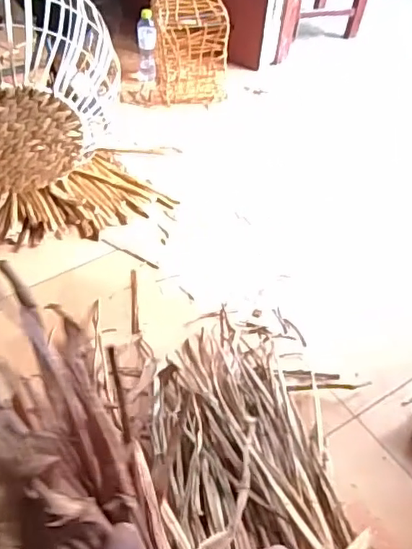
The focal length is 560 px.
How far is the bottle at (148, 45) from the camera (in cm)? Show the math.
Edges: (147, 7), (146, 81)
Actual span ≈ 24.2 cm
Span in pixels = √((147 − 146)² + (81 − 7)²) = 74 px
Depth = focal length × actual span / span in pixels = 560 × 24.2 / 74 = 183.1 cm
